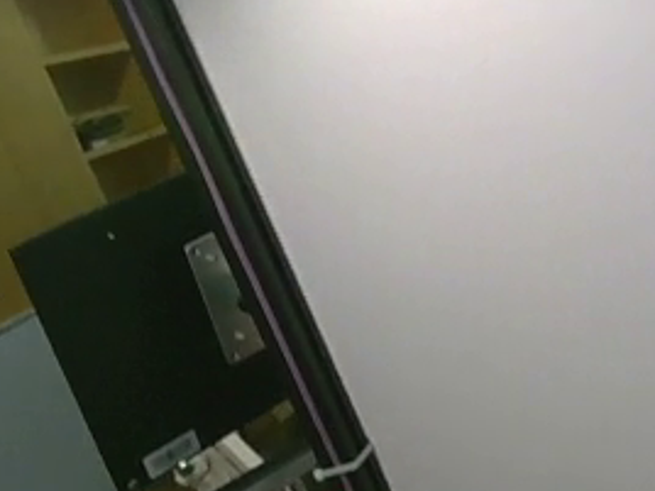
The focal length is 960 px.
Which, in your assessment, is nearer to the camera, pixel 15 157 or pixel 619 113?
pixel 619 113

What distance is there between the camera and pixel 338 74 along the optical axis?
2.033ft

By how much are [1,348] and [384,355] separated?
322.1 cm

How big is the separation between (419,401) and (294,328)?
10.2 centimetres

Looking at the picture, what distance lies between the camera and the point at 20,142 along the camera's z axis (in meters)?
4.003

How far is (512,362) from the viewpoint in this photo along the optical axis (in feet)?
2.057

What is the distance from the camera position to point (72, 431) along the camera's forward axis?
145.81 inches

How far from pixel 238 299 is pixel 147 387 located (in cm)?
10.5

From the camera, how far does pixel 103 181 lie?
15.813ft

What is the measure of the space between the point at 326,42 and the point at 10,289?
3409 millimetres

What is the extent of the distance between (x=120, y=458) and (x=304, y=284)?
239 mm

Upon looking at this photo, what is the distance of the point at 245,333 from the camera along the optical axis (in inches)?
32.83

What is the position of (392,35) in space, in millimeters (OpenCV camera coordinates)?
(41, -131, 595)

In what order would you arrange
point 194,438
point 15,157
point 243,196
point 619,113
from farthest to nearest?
point 15,157 > point 194,438 > point 243,196 > point 619,113

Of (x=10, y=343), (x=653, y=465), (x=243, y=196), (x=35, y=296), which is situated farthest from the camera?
(x=10, y=343)

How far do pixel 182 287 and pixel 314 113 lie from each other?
23.4 centimetres

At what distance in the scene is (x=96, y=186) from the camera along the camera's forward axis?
4.763 meters

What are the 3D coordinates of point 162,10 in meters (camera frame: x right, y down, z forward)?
(-0.111, -0.159, 0.654)

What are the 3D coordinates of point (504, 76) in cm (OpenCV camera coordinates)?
(10.7, -10.2, 57.2)

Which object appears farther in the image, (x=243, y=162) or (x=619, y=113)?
(x=243, y=162)

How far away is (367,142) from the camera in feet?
2.052

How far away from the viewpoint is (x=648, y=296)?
57.3cm

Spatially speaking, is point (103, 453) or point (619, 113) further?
point (103, 453)
